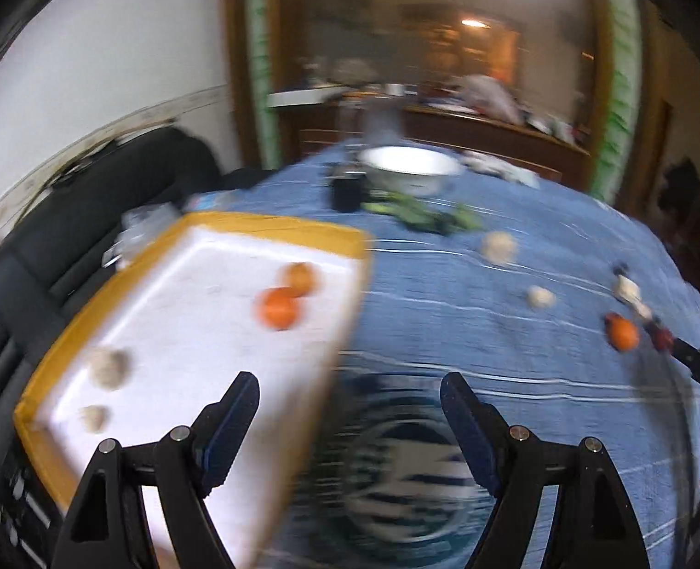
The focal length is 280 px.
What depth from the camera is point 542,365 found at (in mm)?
179

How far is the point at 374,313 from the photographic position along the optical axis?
0.23 m

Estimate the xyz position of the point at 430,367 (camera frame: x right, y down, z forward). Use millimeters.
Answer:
(56, 57, 186)

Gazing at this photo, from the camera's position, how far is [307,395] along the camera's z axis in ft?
0.56

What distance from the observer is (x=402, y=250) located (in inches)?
11.29

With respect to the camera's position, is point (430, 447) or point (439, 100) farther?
point (439, 100)

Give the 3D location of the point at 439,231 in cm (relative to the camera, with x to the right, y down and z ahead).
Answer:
(10.1, -6.0, 30.5)

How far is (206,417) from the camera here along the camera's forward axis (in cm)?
7.4

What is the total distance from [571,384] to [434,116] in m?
0.80

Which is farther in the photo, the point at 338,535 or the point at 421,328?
the point at 421,328

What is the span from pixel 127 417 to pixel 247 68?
131.5 cm

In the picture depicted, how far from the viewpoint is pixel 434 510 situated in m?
0.11

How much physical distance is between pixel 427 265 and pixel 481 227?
10.9 cm

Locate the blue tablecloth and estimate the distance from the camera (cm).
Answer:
(514, 356), 18.8 cm

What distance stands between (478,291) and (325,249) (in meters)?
0.15

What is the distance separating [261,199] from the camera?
0.38 meters

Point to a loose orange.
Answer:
(623, 334)

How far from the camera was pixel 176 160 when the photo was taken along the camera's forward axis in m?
0.81

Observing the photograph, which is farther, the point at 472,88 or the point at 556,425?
the point at 472,88
